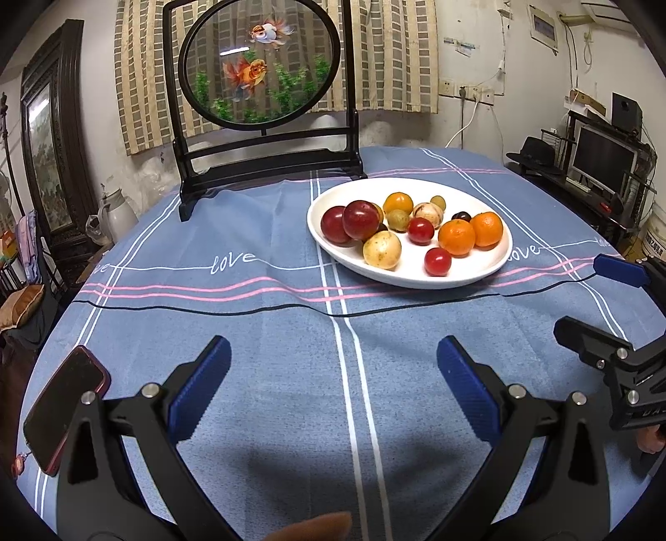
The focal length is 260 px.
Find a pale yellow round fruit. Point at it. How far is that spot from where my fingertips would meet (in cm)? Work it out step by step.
Where the fingertips would meet: at (332, 330), depth: about 13.1 cm
Pale yellow round fruit: at (382, 249), depth: about 23.4 cm
Ahead = object depth - fingertip depth = 23.4 - 13.1 = 10.3 cm
Right of the fingertips: about 4.6 cm
Down from the fingertips: about -4.9 cm
Distance = sqrt(ahead^2 + right^2 + down^2) = sqrt(10.3^2 + 4.6^2 + (-4.9)^2) = 12.3 cm
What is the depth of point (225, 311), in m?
0.228
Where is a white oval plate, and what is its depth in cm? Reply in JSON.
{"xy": [417, 284], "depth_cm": 21.0}
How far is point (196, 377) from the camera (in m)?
0.075
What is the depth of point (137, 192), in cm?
103.4
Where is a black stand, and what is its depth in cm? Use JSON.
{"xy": [258, 63], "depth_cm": 33.7}
